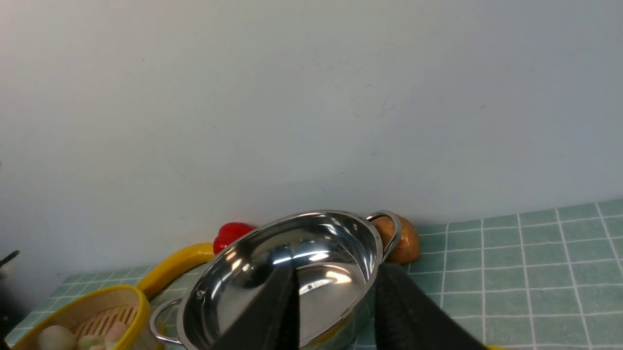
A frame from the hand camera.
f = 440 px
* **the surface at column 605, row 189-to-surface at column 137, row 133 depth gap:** 15.7cm
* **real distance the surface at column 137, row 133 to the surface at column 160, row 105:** 7.7cm
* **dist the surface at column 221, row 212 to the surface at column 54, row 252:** 46.5cm
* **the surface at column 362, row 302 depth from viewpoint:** 49.3cm
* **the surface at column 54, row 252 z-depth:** 97.1cm
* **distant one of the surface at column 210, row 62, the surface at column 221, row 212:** the surface at column 221, row 212
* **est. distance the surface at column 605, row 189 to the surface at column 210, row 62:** 56.1cm
